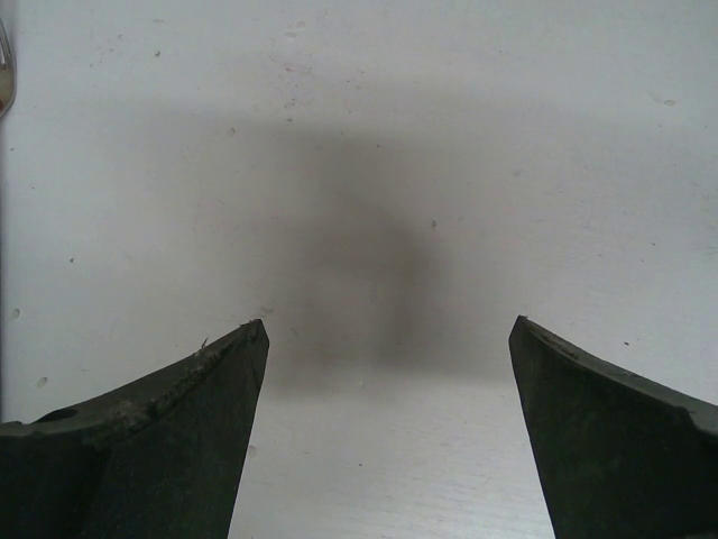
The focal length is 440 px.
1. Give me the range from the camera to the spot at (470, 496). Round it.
It's roughly 18 centimetres from the lens.
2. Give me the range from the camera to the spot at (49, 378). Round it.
It's roughly 19 centimetres from the lens.
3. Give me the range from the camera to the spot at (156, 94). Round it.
It's roughly 20 centimetres from the lens.
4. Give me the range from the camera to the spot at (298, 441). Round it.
It's roughly 18 centimetres from the lens.
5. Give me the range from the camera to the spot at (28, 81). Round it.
It's roughly 20 centimetres from the lens.
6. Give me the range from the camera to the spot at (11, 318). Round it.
It's roughly 19 centimetres from the lens.
